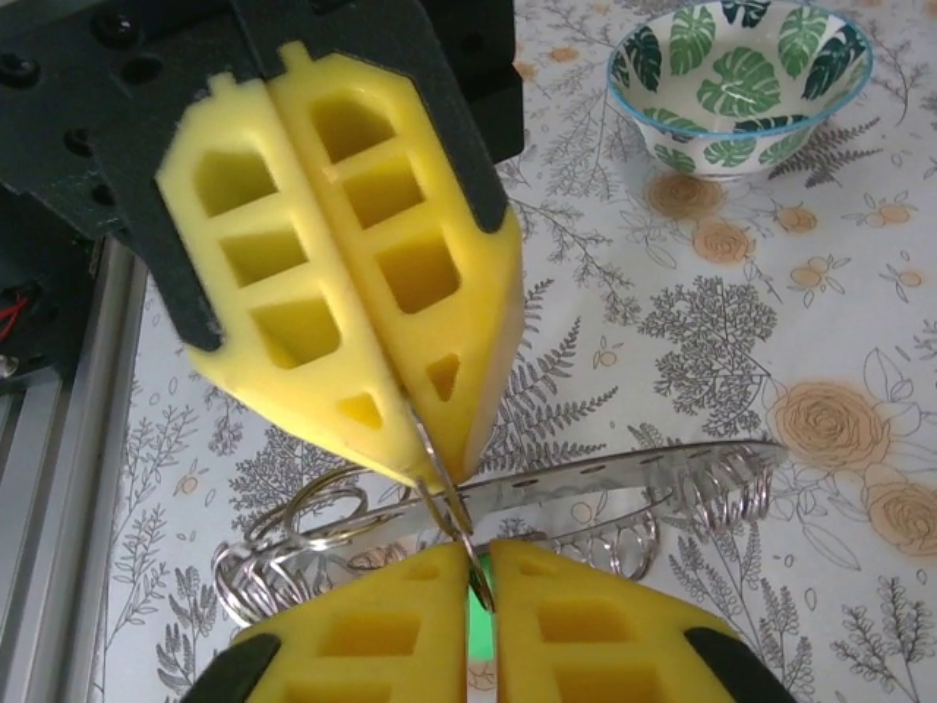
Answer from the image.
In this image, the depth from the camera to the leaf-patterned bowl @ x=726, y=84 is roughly thirty-three centimetres.
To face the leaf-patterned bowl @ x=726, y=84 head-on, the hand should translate fifteen centimetres right and seven centimetres up.
